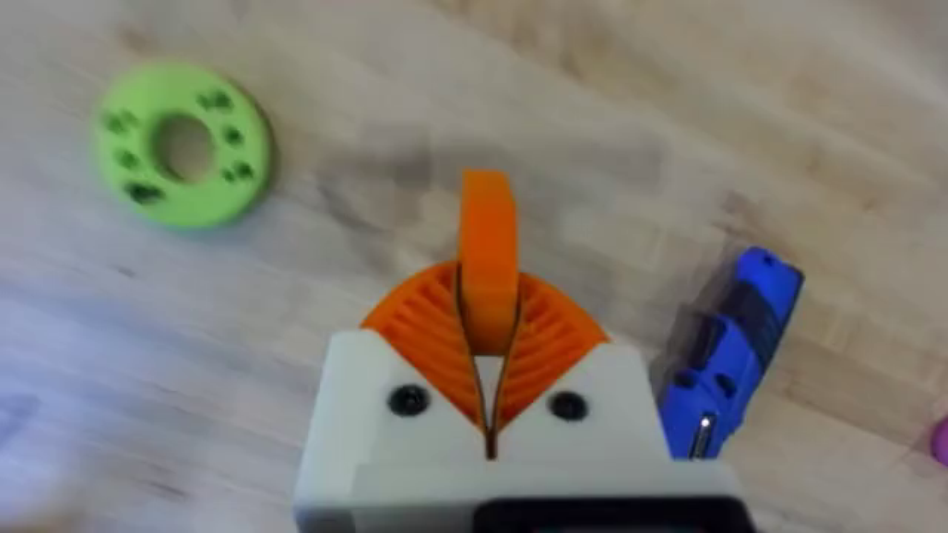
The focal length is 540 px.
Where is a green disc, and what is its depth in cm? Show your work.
Location: (163, 91)
Opposite edges: (132, 205), (230, 85)
Size in pixels = √((230 - 132)² + (205 - 85)²) = 155 px
Physical size ≈ 8.7 cm
Distance from the camera = focal length · physical size / size in pixels = 540 · 8.7 / 155 = 30.3 cm
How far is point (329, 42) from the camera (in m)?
0.322
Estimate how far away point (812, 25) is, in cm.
36.8
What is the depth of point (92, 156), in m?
0.313
